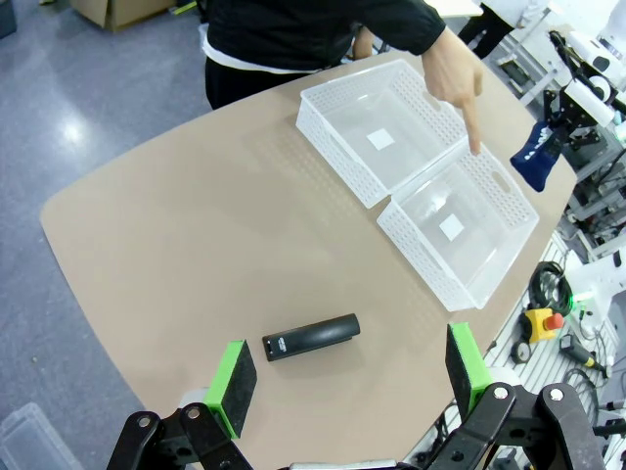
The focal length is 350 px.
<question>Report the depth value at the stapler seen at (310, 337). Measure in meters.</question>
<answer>0.416</answer>
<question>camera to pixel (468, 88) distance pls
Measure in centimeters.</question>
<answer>42.0</answer>
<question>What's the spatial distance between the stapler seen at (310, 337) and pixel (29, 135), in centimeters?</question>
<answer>175.2</answer>
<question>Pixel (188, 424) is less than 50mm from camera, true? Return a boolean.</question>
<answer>false</answer>
